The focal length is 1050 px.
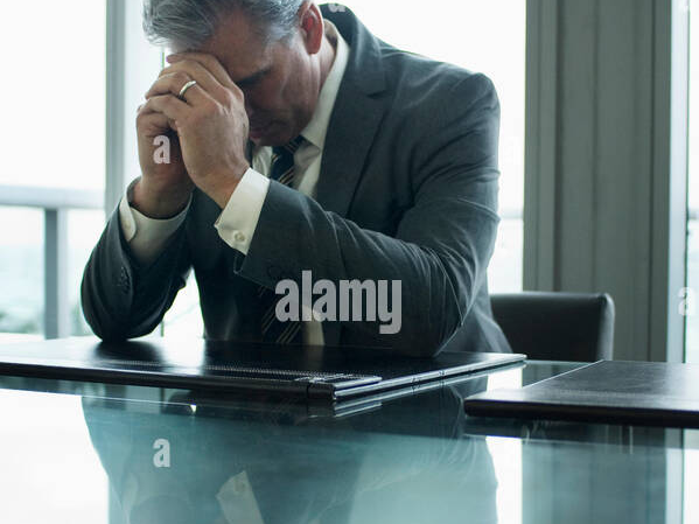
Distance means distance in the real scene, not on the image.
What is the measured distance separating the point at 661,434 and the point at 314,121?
114 centimetres

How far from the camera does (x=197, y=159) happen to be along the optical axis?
4.54 feet

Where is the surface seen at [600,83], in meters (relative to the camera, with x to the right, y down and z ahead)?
(0.68, -0.48, 2.90)

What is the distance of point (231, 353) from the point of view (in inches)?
46.4

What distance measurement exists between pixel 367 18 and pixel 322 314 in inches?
90.5

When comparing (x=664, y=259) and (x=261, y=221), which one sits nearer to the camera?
(x=261, y=221)

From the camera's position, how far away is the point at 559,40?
2.94 meters

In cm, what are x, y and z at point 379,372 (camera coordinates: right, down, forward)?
(3, 11, 100)

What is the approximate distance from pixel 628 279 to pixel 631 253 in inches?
2.7

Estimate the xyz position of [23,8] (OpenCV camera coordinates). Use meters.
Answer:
(-1.04, -0.80, 3.42)

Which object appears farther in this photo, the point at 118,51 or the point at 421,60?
the point at 118,51

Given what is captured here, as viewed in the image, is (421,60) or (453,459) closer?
(453,459)

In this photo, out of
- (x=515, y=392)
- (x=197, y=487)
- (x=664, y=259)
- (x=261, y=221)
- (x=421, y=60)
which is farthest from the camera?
(x=664, y=259)

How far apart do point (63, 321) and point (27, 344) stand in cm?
239

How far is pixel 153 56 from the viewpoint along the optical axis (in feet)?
12.1

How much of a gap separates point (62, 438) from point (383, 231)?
105cm

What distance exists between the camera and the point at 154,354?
3.81 feet

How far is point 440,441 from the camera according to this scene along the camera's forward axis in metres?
0.67

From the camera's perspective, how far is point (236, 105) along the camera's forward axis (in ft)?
4.78

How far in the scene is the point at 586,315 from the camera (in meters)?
1.84

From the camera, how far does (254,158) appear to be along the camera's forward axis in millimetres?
1848

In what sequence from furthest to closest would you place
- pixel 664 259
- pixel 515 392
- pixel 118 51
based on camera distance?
pixel 118 51 → pixel 664 259 → pixel 515 392

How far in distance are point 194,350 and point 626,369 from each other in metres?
0.49
